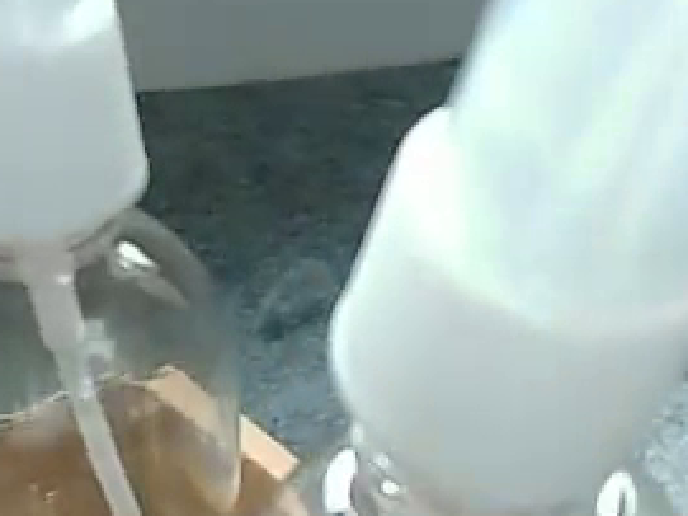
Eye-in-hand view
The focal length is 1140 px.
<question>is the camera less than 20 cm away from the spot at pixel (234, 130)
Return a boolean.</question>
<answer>False</answer>
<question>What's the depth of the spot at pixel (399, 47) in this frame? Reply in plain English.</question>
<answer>The camera sees the spot at pixel (399, 47) at a depth of 38.8 cm.</answer>
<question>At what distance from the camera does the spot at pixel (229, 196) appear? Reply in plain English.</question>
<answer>Relative to the camera, the spot at pixel (229, 196) sits at a depth of 31.2 cm.</answer>
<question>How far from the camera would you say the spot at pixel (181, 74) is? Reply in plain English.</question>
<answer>The spot at pixel (181, 74) is at a depth of 36.0 cm.</answer>
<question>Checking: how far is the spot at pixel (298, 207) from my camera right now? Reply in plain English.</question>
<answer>The camera sees the spot at pixel (298, 207) at a depth of 31.1 cm.</answer>
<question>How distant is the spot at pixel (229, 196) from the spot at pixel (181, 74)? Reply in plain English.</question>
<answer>The Euclidean distance from the spot at pixel (181, 74) to the spot at pixel (229, 196) measures 6.5 cm.</answer>
